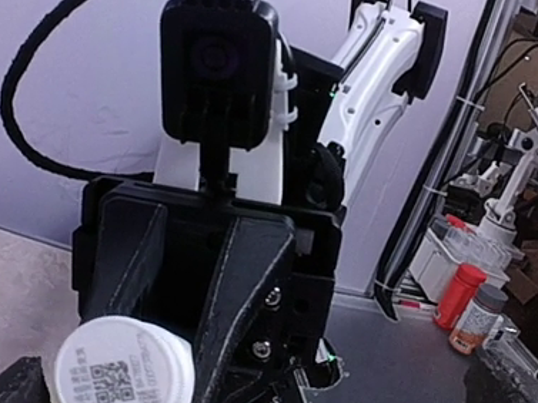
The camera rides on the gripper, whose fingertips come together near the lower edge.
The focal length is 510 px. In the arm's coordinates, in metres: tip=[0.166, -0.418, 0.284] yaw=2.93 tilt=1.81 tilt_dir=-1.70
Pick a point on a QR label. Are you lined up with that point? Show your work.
QR label: pixel (124, 379)
Going straight down, the gripper lands: below the image
Error right in the image ~ -0.026 m
Error up in the image ~ -0.007 m (measured in the arm's xy plane; from this camera angle, the point appears above the landing spot)
Image right, in the arm's axes = (cos(yaw), sin(yaw)) = (cos(2.93), sin(2.93)) = (-0.978, 0.210)
Image up, in the arm's axes = (-sin(yaw), cos(yaw)) = (-0.210, -0.978)
Move = error right * image right + error up * image up = -0.026 * (-0.978, 0.210) + (-0.007) * (-0.210, -0.978) = (0.027, 0.001) m
Goal = tip + move = (0.166, -0.418) + (0.027, 0.001) = (0.193, -0.417) m
Distance to move = sqrt(0.027**2 + 0.001**2) = 0.027 m
Lined up (within 0.02 m)? 0.027 >= 0.02, so no
